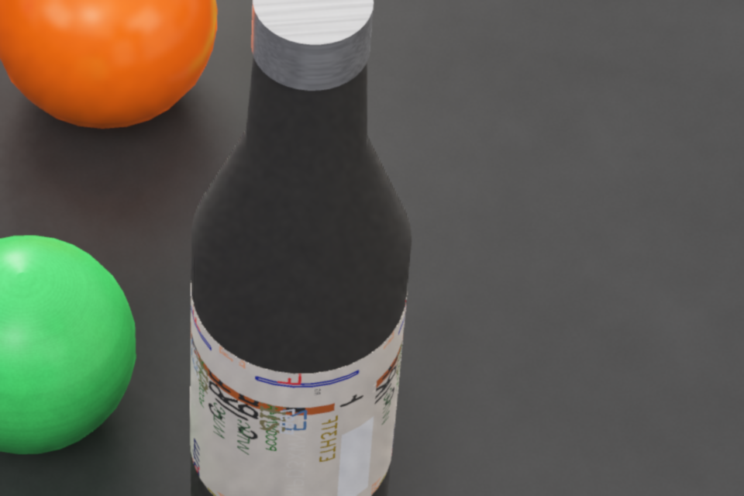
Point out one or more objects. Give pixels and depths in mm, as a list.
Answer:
- bottle (299, 274): 801 mm

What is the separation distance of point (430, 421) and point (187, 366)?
0.08m

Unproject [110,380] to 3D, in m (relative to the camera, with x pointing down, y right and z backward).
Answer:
(0.040, -0.079, -0.913)

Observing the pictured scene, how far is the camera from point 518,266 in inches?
39.40

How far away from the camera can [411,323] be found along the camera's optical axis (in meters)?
0.98

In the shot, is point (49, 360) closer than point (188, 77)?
Yes

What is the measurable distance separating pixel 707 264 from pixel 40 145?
0.23 metres

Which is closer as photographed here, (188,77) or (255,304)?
(255,304)

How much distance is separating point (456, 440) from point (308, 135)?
0.21 meters

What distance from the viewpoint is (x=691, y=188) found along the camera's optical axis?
1.02 m

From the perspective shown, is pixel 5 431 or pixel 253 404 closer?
pixel 253 404

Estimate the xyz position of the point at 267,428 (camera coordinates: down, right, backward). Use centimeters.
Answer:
(5.0, -2.9, -84.8)

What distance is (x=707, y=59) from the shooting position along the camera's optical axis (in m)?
1.06

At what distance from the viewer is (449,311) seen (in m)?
0.99

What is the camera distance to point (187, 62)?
3.270 feet

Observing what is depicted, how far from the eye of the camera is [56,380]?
900 mm

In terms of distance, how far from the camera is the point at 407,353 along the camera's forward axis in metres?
0.98

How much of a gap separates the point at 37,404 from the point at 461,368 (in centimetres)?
14.7
